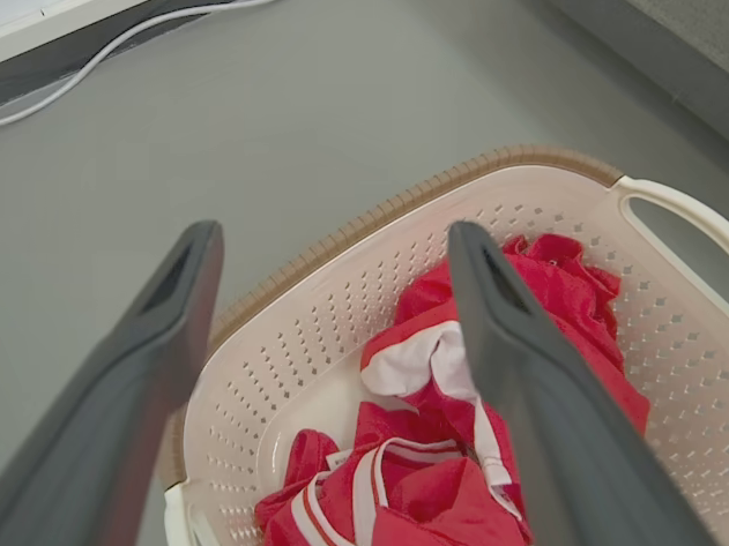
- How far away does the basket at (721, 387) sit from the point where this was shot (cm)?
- 30.8 centimeters
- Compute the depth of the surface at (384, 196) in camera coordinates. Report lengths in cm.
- 42.7 centimeters
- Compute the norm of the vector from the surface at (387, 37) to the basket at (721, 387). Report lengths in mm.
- 363 millimeters
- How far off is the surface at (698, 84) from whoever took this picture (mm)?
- 408 millimeters
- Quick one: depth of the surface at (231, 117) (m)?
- 0.443 meters
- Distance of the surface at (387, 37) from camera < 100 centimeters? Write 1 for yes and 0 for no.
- 1
